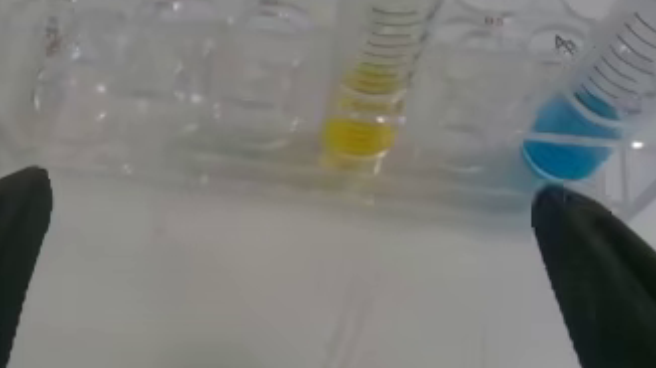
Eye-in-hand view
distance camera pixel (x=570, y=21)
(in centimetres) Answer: 31.8 centimetres
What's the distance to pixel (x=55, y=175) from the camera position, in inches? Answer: 10.4 inches
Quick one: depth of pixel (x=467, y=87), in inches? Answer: 10.4 inches
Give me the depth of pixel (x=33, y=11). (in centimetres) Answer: 30.2 centimetres
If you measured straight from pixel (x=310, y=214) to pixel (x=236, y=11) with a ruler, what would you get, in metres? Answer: 0.088 metres
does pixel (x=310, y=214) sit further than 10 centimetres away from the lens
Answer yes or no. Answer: yes
